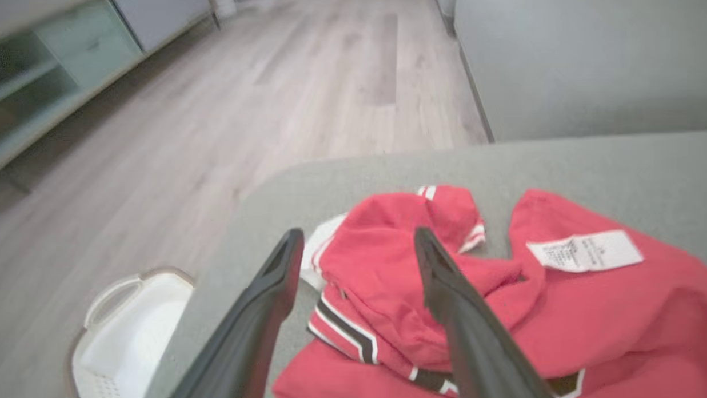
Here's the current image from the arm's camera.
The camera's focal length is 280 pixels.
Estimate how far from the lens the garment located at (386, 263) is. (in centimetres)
17.2cm

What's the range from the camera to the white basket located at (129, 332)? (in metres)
0.528m

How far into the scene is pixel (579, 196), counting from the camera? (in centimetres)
23.5cm

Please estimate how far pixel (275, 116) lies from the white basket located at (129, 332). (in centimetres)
91.1cm

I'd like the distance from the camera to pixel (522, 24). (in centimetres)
60.4cm

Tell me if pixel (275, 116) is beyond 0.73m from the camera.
yes

